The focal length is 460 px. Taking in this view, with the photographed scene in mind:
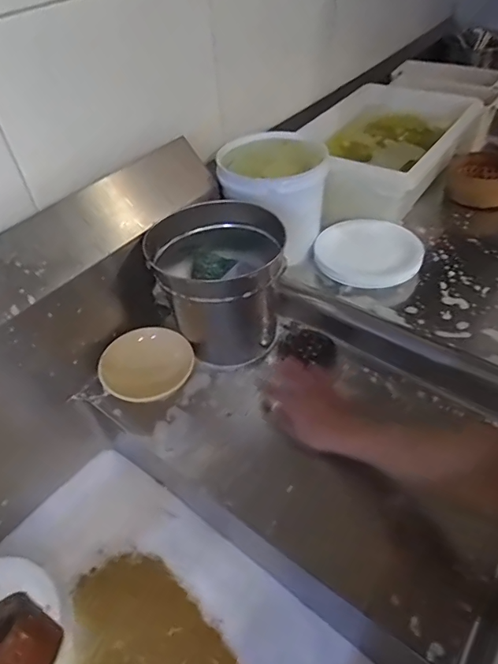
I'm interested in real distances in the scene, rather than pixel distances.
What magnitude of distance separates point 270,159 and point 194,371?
1.483 feet

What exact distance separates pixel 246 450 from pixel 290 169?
56.2 cm

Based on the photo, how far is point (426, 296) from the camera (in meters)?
0.78

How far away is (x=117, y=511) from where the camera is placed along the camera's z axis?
2.500ft

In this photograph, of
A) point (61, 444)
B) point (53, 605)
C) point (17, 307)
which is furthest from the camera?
point (61, 444)

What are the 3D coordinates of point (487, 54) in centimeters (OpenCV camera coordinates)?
(65.6, -76.3, 126.5)

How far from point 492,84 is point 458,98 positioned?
0.12 meters

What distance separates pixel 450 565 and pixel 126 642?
0.43 m

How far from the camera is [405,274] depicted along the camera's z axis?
0.79 m

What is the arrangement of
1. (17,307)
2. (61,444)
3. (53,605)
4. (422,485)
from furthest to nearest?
(61,444) → (53,605) → (17,307) → (422,485)

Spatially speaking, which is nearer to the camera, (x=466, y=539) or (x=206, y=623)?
(x=466, y=539)

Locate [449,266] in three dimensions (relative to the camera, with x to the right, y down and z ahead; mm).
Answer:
(359, -116, 822)

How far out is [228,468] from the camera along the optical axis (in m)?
0.63

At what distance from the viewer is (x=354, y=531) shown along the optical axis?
56.4cm

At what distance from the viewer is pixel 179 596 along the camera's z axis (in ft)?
2.16

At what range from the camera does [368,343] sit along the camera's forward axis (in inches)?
29.01

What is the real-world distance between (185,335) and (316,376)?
216mm

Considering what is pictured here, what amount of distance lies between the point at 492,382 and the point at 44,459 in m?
0.71

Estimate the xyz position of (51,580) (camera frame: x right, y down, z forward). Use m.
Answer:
(-0.296, 0.372, 0.690)

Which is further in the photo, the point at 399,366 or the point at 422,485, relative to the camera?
the point at 399,366

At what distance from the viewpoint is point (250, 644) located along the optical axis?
613mm

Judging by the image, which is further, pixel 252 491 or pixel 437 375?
pixel 437 375

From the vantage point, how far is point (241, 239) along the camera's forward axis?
0.76 metres
